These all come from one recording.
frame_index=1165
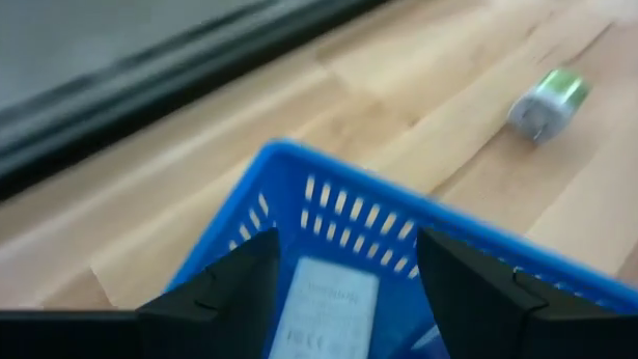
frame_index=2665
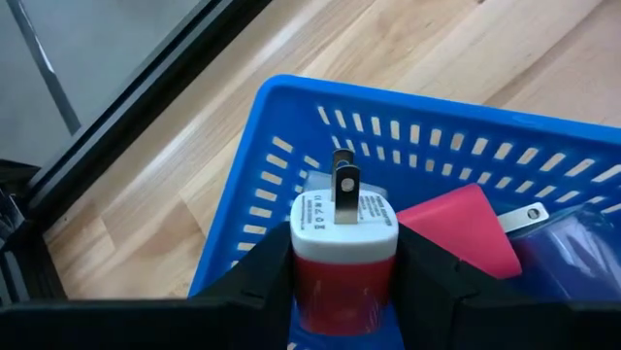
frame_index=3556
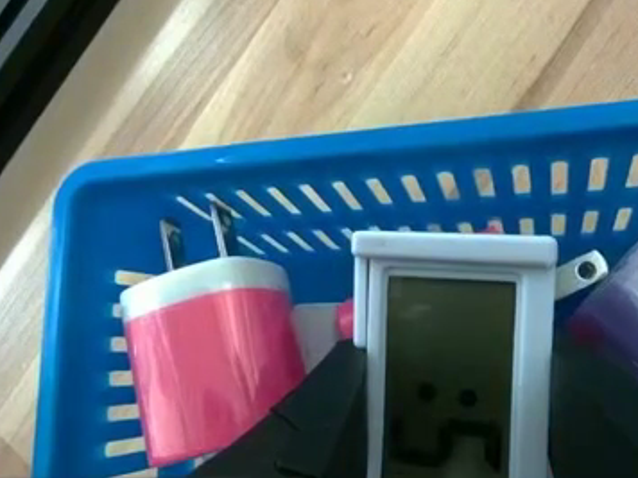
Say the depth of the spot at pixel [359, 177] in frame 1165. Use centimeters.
12.0
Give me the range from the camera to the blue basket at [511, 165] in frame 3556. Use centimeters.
9.9
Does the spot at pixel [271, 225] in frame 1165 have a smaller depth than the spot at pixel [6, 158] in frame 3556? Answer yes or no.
Yes.
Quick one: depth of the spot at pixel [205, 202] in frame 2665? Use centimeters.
17.6
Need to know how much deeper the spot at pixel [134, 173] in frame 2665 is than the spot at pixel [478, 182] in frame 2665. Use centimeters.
7.0
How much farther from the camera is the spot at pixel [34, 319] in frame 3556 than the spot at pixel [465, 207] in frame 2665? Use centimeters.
8.9
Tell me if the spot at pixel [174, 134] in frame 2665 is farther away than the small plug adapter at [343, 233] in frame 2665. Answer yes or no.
Yes.
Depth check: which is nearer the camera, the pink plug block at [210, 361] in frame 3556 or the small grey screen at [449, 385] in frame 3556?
small grey screen
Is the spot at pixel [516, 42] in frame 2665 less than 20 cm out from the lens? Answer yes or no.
Yes.
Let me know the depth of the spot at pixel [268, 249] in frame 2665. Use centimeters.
8.1
